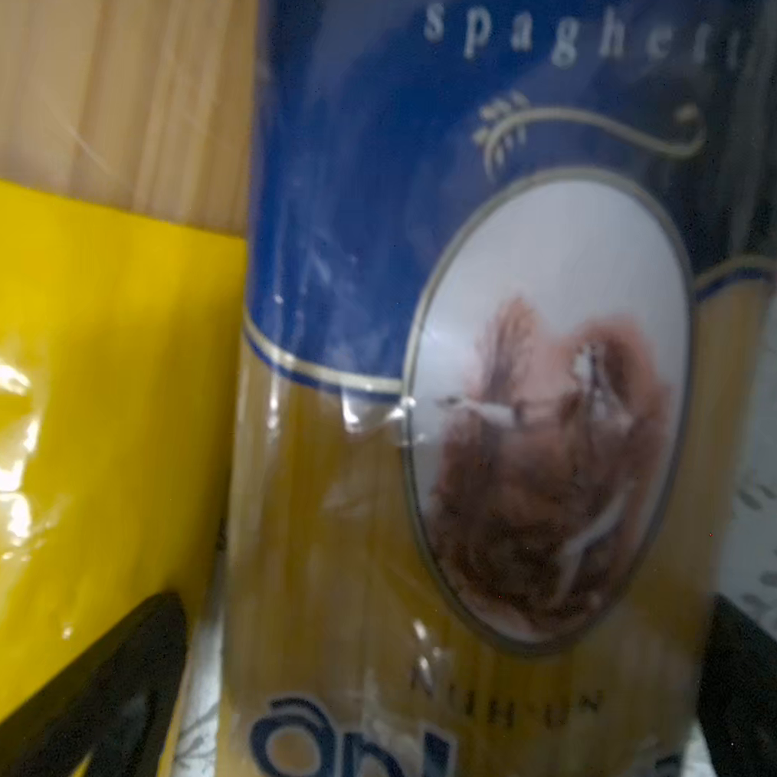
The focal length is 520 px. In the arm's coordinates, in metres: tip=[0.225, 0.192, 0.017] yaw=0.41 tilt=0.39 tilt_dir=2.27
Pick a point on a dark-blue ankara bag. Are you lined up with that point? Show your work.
Dark-blue ankara bag: at (467, 358)
Where the gripper would land: (429, 623)
Error right in the image ≈ 0.008 m
Error up in the image ≈ 0.050 m
Image right, in the arm's axes = (cos(yaw), sin(yaw)) = (cos(0.41), sin(0.41)) = (0.917, 0.399)
Image up, in the arm's axes = (-sin(yaw), cos(yaw)) = (-0.399, 0.917)
Move = error right · image right + error up · image up = 0.008 · (0.917, 0.399) + 0.050 · (-0.399, 0.917) = (-0.013, 0.049) m
Goal = tip + move = (0.225, 0.192) + (-0.013, 0.049) = (0.212, 0.241) m
Distance to move = √((-0.013)² + 0.049²) = 0.051 m
Lined up (within 0.02 m)? 0.051 ≥ 0.02, so no
